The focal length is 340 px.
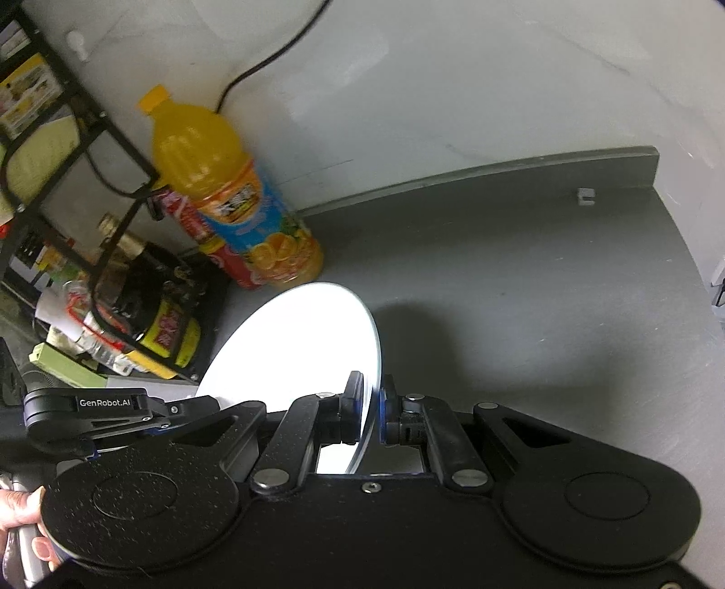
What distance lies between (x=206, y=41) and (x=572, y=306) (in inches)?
15.72

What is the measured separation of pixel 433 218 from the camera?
1.188 ft

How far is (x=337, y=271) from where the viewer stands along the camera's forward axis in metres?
0.382

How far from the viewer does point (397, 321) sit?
0.314m

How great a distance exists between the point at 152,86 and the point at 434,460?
1.278 ft

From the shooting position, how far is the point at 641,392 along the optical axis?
0.190 m

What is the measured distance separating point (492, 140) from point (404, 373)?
0.233m

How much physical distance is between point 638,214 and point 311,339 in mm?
338

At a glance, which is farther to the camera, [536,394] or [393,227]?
[393,227]

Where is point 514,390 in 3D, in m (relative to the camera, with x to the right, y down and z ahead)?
(0.110, 0.069, 0.238)

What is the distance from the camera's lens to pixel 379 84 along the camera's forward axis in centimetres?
25.5

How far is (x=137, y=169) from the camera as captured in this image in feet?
1.081

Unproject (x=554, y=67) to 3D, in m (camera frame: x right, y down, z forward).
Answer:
(0.158, -0.201, 0.210)

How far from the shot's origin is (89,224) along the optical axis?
16.13 inches

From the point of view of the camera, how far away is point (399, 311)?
0.320m

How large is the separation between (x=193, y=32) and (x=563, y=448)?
367 mm

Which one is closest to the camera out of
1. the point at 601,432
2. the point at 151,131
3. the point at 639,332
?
the point at 601,432

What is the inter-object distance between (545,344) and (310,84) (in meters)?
0.300

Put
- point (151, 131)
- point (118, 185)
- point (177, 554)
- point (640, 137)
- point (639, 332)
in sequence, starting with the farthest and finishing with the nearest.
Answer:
point (118, 185), point (151, 131), point (640, 137), point (639, 332), point (177, 554)

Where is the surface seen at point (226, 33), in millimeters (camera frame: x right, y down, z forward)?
(-126, -232, 208)

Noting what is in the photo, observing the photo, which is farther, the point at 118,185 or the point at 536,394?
the point at 118,185

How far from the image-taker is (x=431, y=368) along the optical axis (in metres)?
0.276

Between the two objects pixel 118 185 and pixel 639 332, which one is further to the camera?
pixel 118 185
